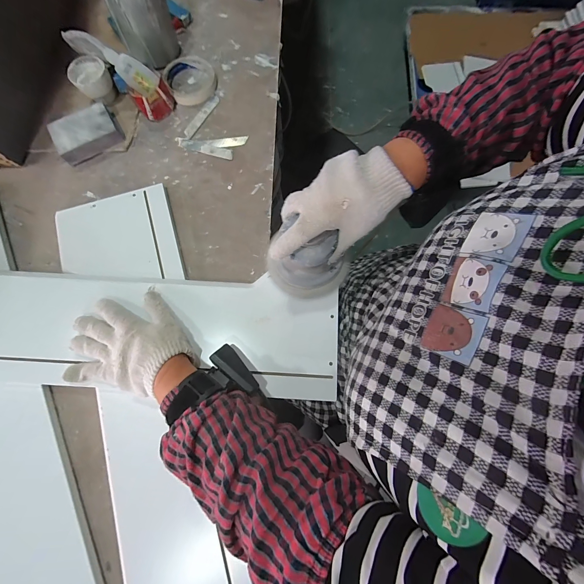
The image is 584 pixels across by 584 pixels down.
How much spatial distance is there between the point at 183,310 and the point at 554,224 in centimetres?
38.4

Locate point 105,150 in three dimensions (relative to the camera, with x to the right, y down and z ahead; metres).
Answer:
(-0.318, -0.242, 0.478)

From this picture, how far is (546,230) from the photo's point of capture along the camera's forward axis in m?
0.181

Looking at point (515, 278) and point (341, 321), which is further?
point (341, 321)

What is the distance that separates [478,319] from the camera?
0.188m

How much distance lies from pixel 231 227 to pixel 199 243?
56mm

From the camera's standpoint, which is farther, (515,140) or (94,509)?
(94,509)

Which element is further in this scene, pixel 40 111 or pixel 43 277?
pixel 40 111

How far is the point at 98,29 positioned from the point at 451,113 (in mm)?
683

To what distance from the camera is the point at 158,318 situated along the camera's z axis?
361mm

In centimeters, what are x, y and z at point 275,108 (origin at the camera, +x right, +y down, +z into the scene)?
(-2.9, -33.0, 50.4)

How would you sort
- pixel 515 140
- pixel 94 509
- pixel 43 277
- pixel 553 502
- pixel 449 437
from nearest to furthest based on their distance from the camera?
pixel 553 502 < pixel 449 437 < pixel 515 140 < pixel 94 509 < pixel 43 277

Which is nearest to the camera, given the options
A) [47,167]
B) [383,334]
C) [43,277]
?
[383,334]

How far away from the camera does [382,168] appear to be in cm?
28.0

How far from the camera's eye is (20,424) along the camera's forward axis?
0.372 m

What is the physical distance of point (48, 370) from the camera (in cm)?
37.3

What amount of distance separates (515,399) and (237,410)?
0.224 m

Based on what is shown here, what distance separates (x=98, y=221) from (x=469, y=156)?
0.507 meters

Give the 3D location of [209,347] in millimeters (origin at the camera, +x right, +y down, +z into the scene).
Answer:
(-110, 75, 375)

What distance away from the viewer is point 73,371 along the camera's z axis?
35.8cm

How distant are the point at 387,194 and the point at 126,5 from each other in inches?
20.19

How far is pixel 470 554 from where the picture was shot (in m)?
0.137

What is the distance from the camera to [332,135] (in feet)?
4.855
